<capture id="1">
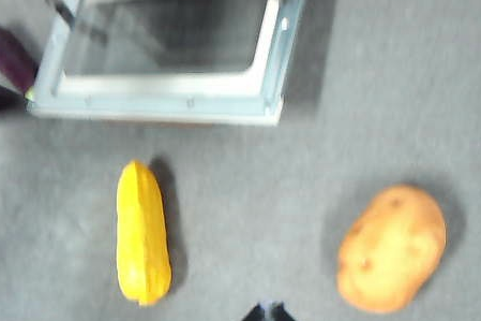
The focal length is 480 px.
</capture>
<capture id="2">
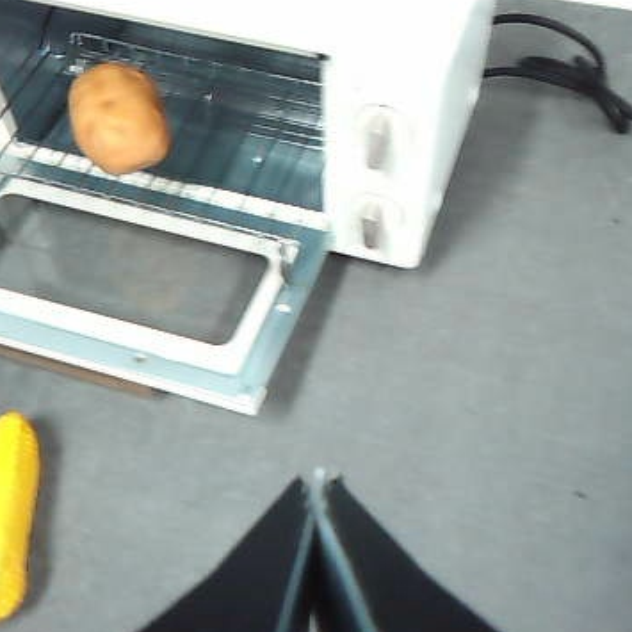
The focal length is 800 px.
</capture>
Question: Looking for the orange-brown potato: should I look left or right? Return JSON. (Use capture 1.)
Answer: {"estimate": "right"}

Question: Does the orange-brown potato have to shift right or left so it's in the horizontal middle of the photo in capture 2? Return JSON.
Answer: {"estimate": "right"}

